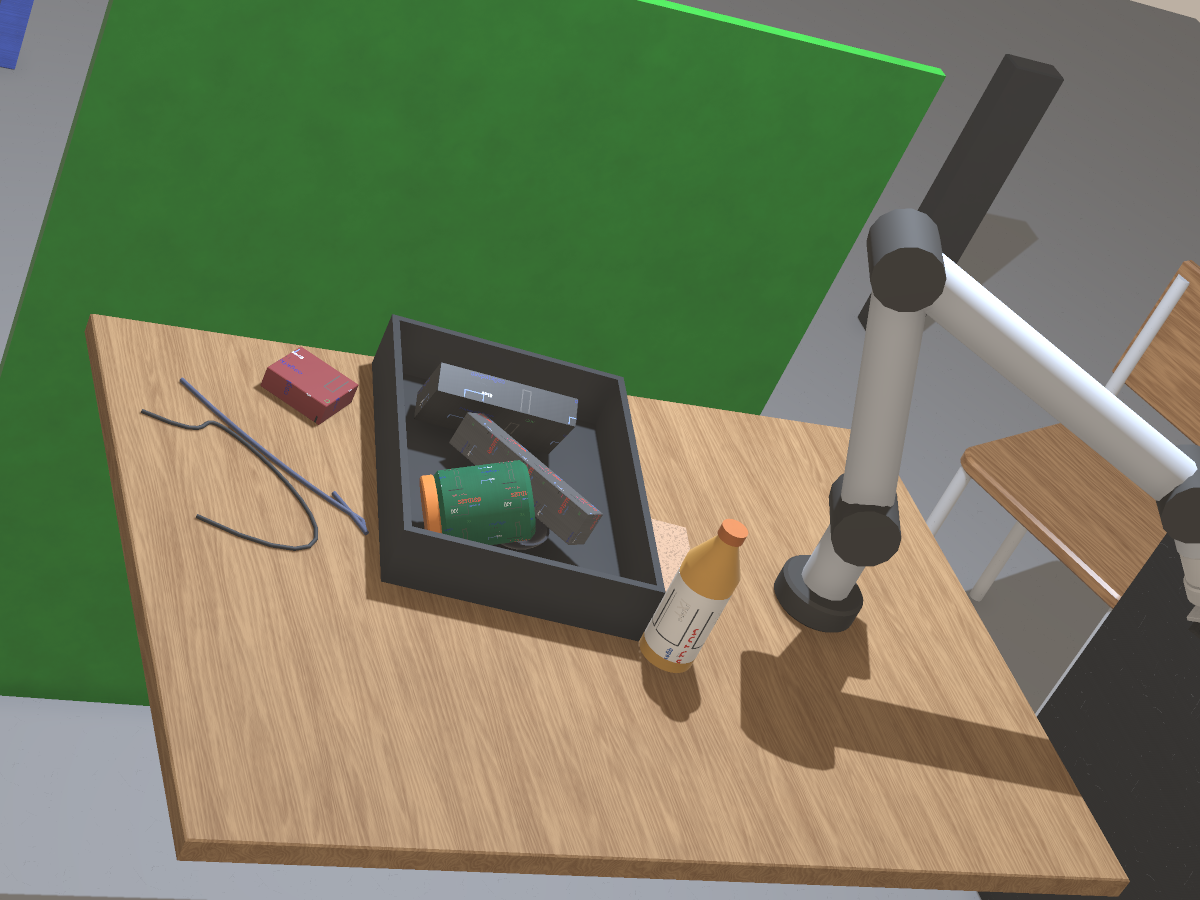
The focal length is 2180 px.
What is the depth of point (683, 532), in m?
2.558
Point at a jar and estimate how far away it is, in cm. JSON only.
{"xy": [480, 503], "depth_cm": 233.1}
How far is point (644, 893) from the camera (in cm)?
341.5
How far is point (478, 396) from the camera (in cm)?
250.8
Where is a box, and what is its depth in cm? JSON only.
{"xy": [500, 403], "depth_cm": 251.5}
